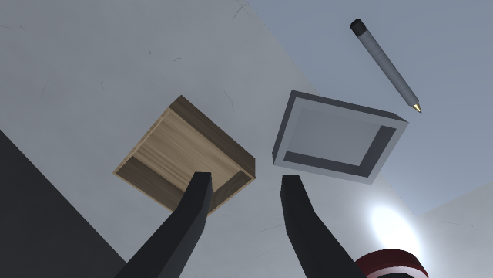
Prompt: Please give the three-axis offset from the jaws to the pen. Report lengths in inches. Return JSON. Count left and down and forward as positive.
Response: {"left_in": -4.1, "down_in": -2.1, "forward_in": 3.1}

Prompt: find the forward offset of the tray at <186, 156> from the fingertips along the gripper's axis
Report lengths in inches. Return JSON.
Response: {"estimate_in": 3.3}

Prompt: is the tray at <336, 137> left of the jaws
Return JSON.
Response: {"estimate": false}

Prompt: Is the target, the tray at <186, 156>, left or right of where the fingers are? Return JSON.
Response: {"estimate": "left"}

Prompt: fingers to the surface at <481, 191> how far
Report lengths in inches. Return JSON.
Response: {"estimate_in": 10.5}

